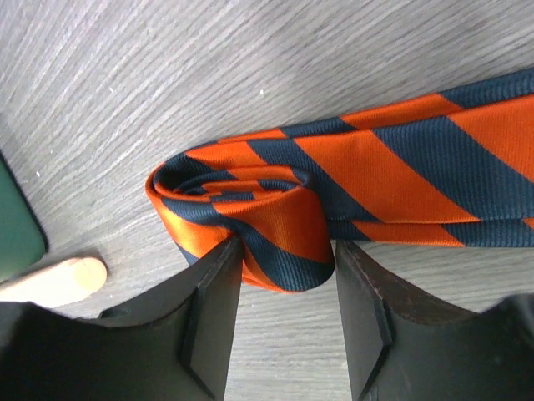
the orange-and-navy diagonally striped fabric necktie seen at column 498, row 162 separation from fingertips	8.3 cm
